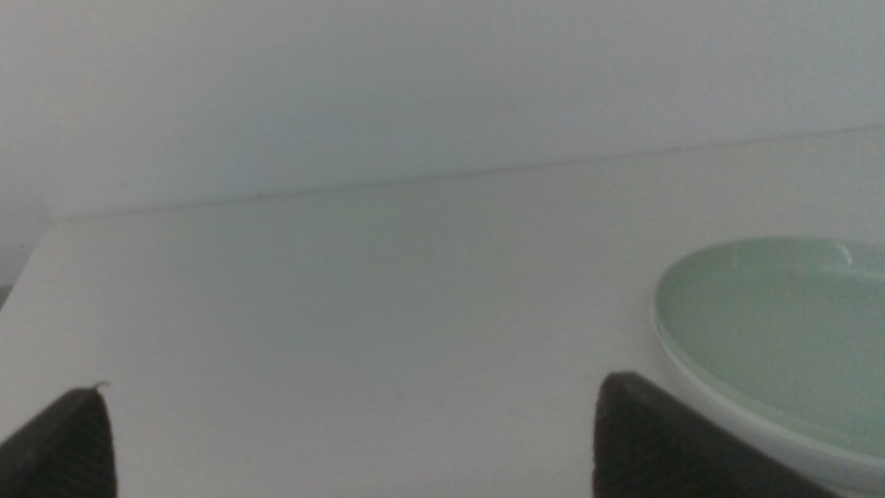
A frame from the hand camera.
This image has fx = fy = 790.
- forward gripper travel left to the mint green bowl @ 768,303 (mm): 304
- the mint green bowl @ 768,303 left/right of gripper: right
